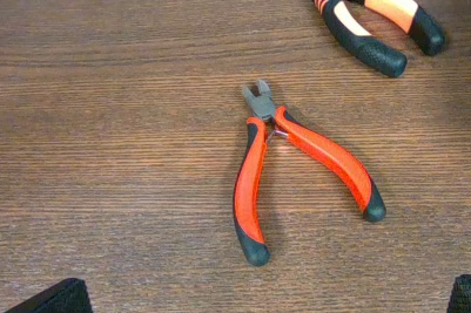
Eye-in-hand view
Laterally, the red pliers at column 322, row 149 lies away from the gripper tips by 3 cm right.
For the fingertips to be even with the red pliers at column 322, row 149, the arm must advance 11 cm.
